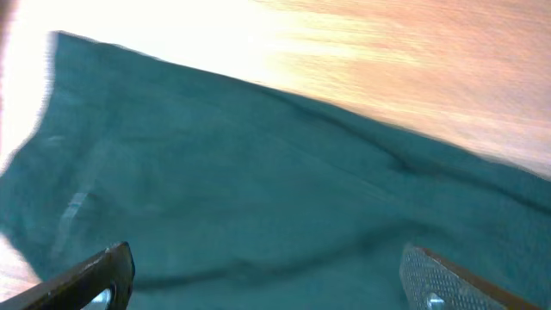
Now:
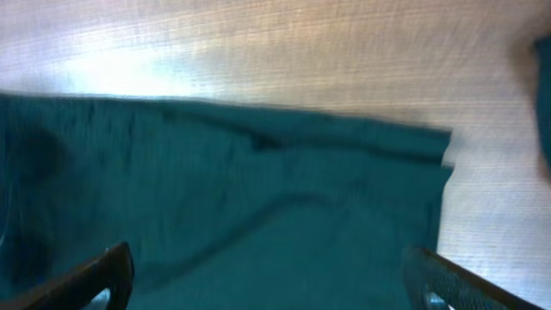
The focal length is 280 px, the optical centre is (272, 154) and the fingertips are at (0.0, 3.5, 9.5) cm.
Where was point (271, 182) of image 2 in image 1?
[395, 206]
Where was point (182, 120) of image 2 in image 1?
[319, 121]
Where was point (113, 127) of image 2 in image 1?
[235, 109]
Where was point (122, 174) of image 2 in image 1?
[232, 159]
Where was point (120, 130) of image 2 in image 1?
[243, 114]
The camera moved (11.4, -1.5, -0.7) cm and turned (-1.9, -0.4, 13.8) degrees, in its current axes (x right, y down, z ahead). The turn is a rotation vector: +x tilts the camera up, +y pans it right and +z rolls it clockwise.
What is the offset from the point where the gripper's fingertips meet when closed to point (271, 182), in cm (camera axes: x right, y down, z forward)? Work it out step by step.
Match in image 1: (395, 206)
Lens distortion: small
With the camera's turn undone = (395, 206) rotated by (1.9, 0.4, -13.8) degrees = (405, 166)
Disparity in x = 405 - 271 = 134 px
Pixels from centre = 405 - 272 = 133 px
Depth = (focal length * move right - pixels from centre * move ahead) / disparity = (280 * 11.4 - 133 * (-0.7)) / 134 = (3192 - (-93.1)) / 134 = 3285.1 / 134 = 24.5 cm
Right of the camera = (x - centre x) * depth / focal length = (271 - 272) * 24.5 / 280 = -0.1 cm
Down from the camera = (y - centre y) * depth / focal length = (182 - 154) * 24.5 / 280 = 2.5 cm
Offset = (right, down, depth) - fingertips = (-0.1, 2.5, 24.5) - (0.0, 3.5, 9.5) = (-0.1, -1.0, 15.0) cm
Between the fingers? no
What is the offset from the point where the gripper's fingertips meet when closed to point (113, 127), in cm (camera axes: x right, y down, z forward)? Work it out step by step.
Match in image 1: (235, 109)
Lens distortion: small
With the camera's turn undone = (235, 109) rotated by (1.9, 0.4, -13.8) degrees = (226, 110)
Disparity in x = 226 - 113 = 113 px
Pixels from centre = 226 - 272 = -46 px
Depth = (focal length * move right - pixels from centre * move ahead) / disparity = (280 * 11.4 - (-46) * (-0.7)) / 113 = (3192 - 32.2) / 113 = 3159.8 / 113 = 28.0 cm
Right of the camera: about -16.1 cm
Down from the camera: about -2.7 cm
Offset = (right, down, depth) - fingertips = (-16.1, -2.7, 28.0) - (0.0, 3.5, 9.5) = (-16.1, -6.2, 18.5) cm
Between the fingers? no
